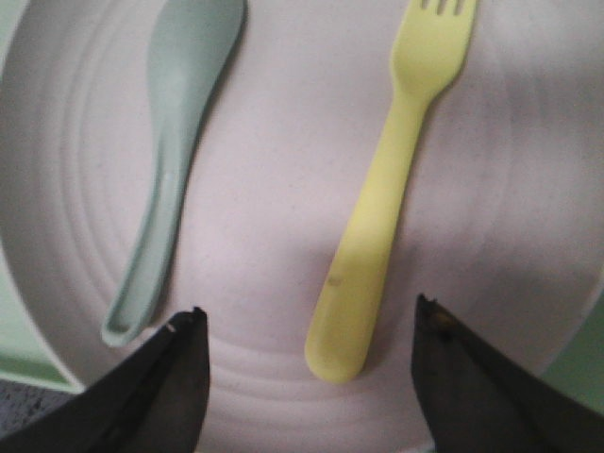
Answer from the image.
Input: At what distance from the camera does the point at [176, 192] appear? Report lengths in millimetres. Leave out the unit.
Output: 180
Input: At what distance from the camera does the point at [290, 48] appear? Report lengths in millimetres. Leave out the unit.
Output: 180
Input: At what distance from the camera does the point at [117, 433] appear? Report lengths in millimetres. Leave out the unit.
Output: 67
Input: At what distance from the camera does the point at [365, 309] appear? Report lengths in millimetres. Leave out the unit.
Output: 161
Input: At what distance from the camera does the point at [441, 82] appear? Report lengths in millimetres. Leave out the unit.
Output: 163
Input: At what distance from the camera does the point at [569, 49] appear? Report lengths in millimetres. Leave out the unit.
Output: 149
